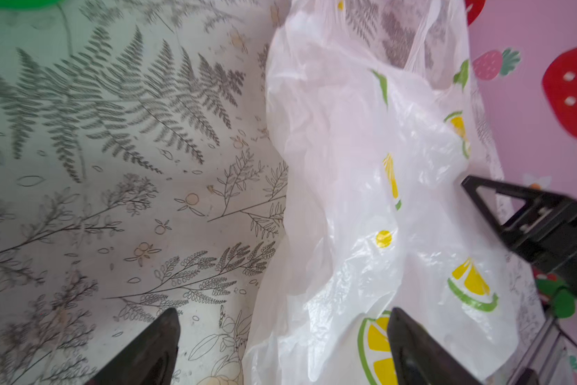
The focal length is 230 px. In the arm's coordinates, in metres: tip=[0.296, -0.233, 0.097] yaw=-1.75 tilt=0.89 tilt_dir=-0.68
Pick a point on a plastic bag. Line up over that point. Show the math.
Plastic bag: at (388, 240)
Where the gripper would land: (220, 296)
Offset right in the picture ≈ 0.095 m
Offset up in the picture ≈ 0.033 m
Picture right, in the arm's axes = (cos(yaw), sin(yaw)) = (cos(-1.75), sin(-1.75)) = (-0.178, -0.984)
Picture up, in the arm's axes = (-sin(yaw), cos(yaw)) = (0.984, -0.178)
Move = offset right · picture right + offset up · picture up = 0.095 · (-0.178, -0.984) + 0.033 · (0.984, -0.178) = (0.016, -0.099) m
New position = tip + move = (0.296, -0.233) + (0.016, -0.099) = (0.312, -0.332) m
Length of the move = √(0.016² + (-0.099)²) = 0.100 m
Lined up before the move (within 0.02 m)? 0.100 ≥ 0.02, so no
